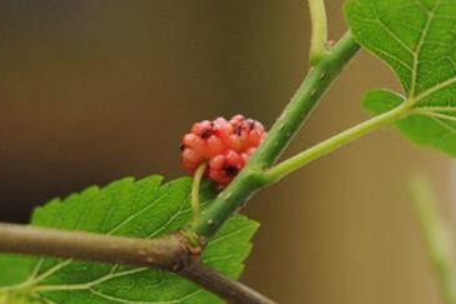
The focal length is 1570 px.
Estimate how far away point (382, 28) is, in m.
0.207
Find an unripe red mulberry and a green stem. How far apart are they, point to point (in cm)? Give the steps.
Unripe red mulberry: at (221, 146), depth ~ 21.7 cm
Green stem: at (276, 138), depth ~ 20.8 cm
Difference in the image plane ~ 0.8 cm
Depth difference = 21.7 - 20.8 = 0.9 cm
Straight-line distance = sqrt(difference in the image plane**2 + depth difference**2) = sqrt(0.8**2 + 0.9**2) = 1.2 cm
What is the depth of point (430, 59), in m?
0.208
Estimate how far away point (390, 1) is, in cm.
20.4
